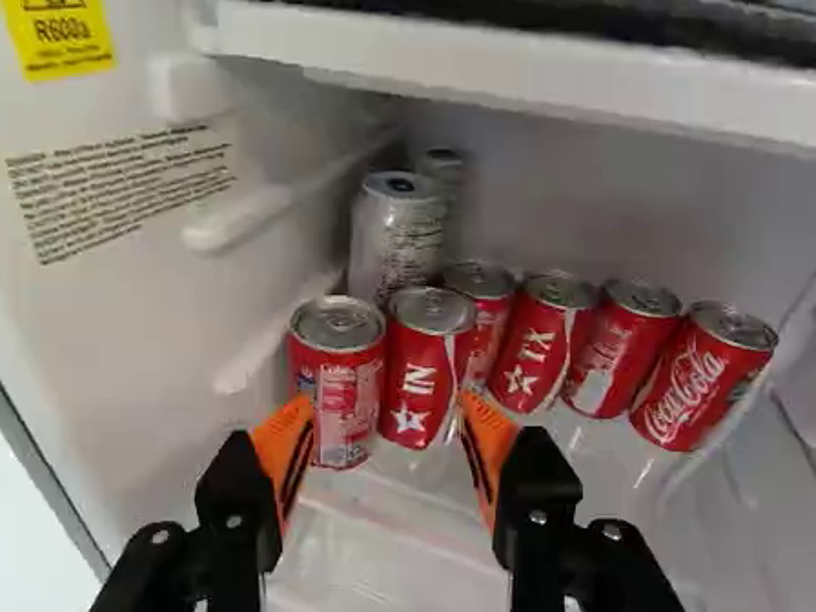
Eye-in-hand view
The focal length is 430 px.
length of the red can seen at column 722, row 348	10.7 centimetres
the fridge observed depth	13.2 centimetres
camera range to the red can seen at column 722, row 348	27.4 centimetres
